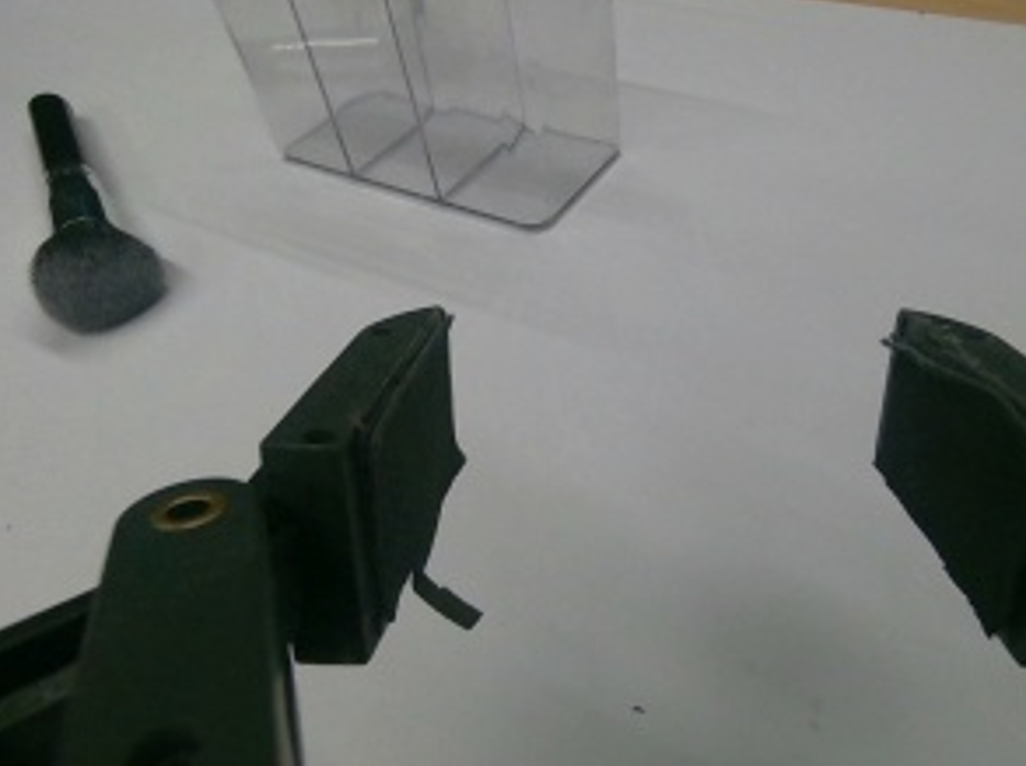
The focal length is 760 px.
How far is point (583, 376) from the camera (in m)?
0.21
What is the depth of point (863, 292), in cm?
22.9
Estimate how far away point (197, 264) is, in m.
0.26
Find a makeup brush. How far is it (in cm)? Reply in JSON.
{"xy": [96, 267], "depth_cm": 23.0}
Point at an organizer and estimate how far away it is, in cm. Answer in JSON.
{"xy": [421, 33], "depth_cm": 21.6}
